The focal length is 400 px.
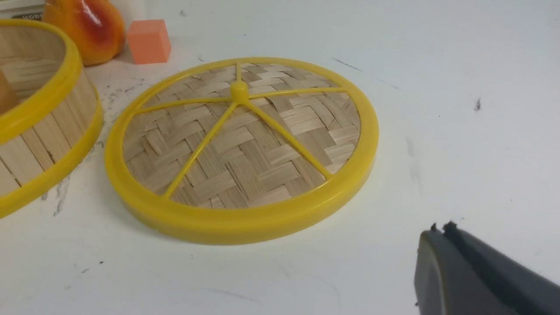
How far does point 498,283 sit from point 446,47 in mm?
394

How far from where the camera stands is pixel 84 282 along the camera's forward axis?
0.25 meters

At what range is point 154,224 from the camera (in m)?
0.27

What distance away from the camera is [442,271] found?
8.8 cm

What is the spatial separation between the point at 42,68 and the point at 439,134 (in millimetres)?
376

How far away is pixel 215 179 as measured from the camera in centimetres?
27.3

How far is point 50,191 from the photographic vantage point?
1.032ft

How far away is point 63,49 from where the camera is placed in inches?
14.36

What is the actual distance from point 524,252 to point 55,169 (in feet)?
1.11

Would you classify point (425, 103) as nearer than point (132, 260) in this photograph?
No

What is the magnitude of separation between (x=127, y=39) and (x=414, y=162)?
35.0 cm

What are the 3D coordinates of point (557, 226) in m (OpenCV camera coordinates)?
(0.180, 0.042, 0.257)

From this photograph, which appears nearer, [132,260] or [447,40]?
[132,260]

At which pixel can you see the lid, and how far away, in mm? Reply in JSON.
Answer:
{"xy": [240, 144], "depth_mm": 288}

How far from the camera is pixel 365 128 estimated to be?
30.7 cm

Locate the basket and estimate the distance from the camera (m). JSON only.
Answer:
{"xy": [39, 118], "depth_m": 0.290}

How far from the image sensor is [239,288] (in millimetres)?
243

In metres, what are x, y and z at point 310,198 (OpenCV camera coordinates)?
(0.020, 0.025, 0.262)

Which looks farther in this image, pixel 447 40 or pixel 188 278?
pixel 447 40
